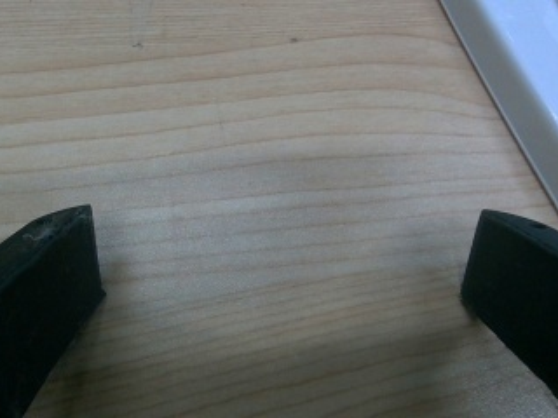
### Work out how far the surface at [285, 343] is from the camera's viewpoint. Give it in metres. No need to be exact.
0.09 metres

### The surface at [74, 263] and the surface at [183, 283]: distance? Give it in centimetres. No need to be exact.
3 centimetres

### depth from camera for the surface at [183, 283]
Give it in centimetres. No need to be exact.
10 centimetres

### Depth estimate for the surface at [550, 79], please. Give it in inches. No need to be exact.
5 inches

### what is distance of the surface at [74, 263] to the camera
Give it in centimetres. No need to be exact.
7 centimetres

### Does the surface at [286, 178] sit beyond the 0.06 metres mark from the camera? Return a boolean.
true

